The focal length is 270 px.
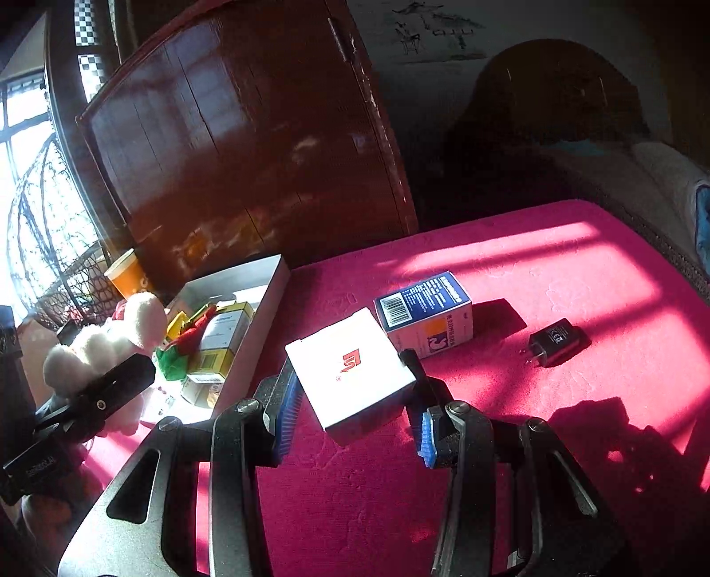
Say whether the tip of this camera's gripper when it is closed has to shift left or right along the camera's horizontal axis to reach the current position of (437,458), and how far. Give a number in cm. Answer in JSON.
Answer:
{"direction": "right", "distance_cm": 2.2}

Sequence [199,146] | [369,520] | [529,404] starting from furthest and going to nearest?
[199,146] → [529,404] → [369,520]

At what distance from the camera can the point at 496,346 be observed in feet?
0.751

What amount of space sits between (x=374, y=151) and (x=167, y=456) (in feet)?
1.305

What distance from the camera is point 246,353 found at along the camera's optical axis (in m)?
0.302

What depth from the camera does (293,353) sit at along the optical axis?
92 millimetres

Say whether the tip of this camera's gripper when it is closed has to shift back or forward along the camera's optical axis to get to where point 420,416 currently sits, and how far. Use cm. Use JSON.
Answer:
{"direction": "back", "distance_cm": 5.1}

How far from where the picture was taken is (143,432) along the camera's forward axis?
269 millimetres

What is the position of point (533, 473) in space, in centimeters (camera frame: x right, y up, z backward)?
(4.6, -4.6, -4.6)

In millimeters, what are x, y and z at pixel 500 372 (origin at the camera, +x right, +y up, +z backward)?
(131, -72, -208)

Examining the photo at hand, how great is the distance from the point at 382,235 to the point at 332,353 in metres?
0.372

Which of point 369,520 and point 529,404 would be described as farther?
point 529,404

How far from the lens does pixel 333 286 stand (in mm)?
396

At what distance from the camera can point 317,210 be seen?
1.367ft

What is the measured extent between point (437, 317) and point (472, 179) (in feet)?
1.217

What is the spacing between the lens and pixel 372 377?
0.081 metres

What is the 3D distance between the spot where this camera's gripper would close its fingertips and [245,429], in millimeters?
69

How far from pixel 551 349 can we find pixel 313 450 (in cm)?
22.3

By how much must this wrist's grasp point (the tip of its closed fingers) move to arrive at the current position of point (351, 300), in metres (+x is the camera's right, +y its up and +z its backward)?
(-0.002, 0.023, -0.230)

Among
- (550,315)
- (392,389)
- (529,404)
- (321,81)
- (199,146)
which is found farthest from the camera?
(199,146)

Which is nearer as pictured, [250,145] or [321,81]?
[321,81]

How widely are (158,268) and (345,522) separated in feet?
1.934

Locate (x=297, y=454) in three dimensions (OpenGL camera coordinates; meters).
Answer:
(-0.048, -0.148, -0.211)

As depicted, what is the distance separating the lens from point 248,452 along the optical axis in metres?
0.061

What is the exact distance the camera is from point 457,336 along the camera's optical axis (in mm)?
240

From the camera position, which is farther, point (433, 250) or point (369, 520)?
point (433, 250)

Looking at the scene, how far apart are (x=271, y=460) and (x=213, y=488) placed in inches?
0.84
